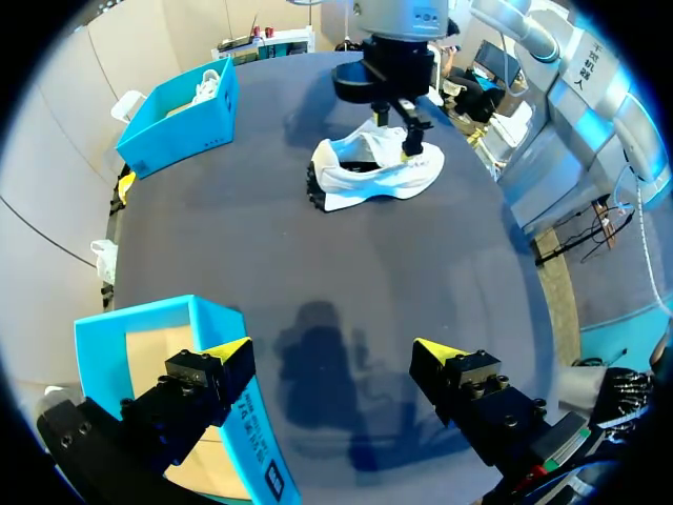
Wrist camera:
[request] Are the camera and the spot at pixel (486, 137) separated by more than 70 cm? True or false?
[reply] True.
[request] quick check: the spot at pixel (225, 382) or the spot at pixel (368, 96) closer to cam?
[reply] The spot at pixel (225, 382).
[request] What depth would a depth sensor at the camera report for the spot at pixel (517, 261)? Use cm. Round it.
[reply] 38 cm.
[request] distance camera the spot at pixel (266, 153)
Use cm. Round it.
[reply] 44 cm.
